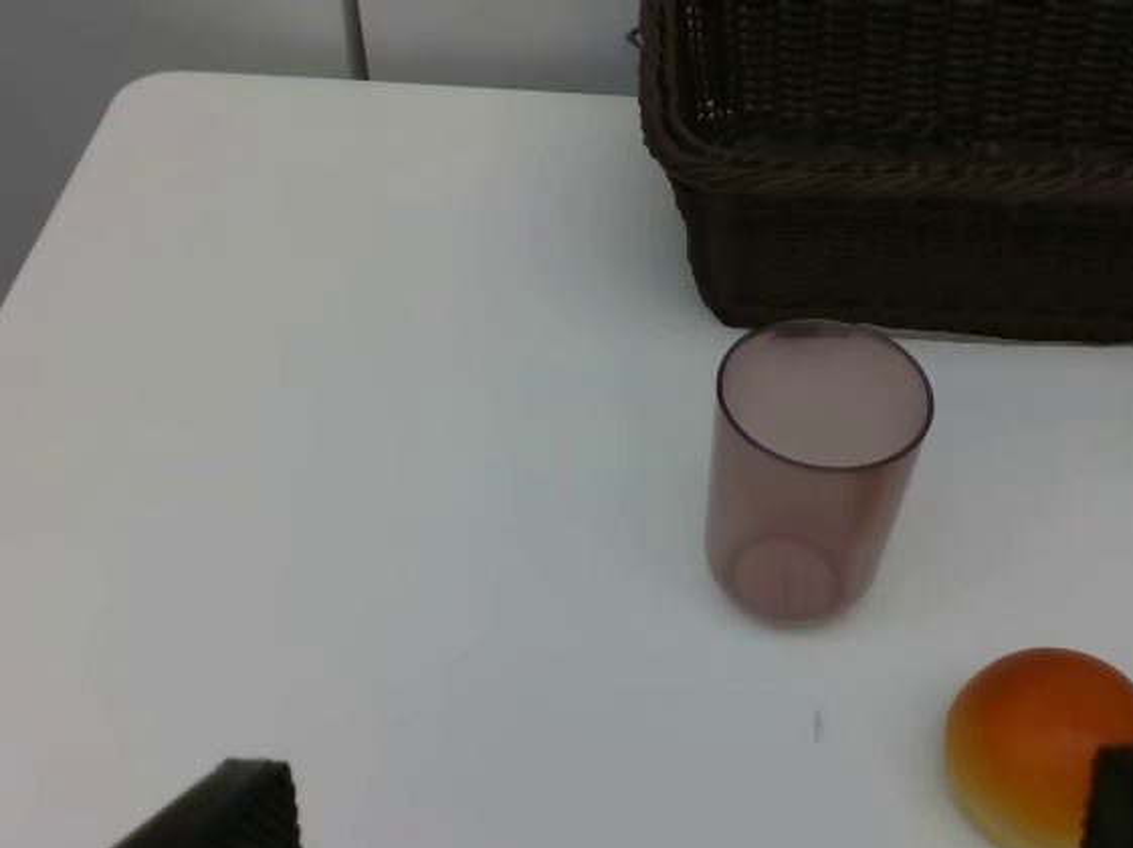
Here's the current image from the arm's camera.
- Tell me how long the translucent purple cup at pixel column 818, row 471 is, end to end. Give it in m. Number only.
= 0.11
- Looking at the translucent purple cup at pixel column 818, row 471, how wide is it? Give it in m. Number only.
= 0.06
- What's the camera's distance to the red-orange round fruit at pixel column 1051, row 750? Give it in m. Number only.
= 0.38
- How far is the translucent purple cup at pixel column 818, row 471 from me, looking through this camera? Give it in m. Number only.
= 0.38
- How much distance separates the camera from the dark brown basket at pixel column 970, row 243? Give it in m. Number only.
= 0.50
